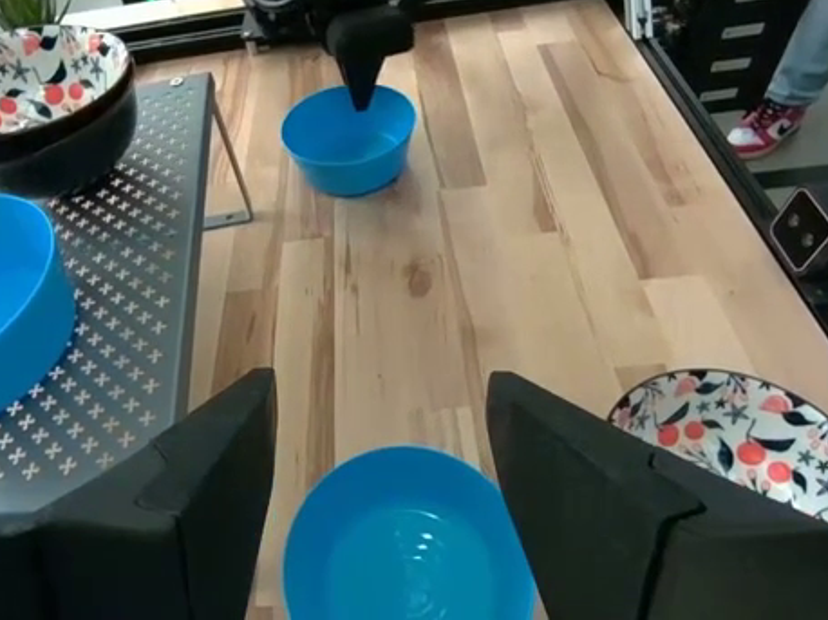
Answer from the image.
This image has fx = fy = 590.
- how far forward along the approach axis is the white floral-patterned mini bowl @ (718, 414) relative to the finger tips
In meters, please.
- about 0.188 m
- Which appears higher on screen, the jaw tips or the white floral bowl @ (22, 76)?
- the white floral bowl @ (22, 76)
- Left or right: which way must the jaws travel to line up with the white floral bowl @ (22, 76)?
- left
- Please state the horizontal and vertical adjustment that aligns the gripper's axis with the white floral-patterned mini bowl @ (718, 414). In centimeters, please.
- right by 20.3 cm, down by 11.7 cm
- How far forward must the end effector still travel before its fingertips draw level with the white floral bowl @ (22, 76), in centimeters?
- about 28.6 cm
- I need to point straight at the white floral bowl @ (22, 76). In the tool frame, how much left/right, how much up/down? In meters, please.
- left by 0.206 m, up by 0.062 m
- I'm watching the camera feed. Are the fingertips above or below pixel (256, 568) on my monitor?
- above
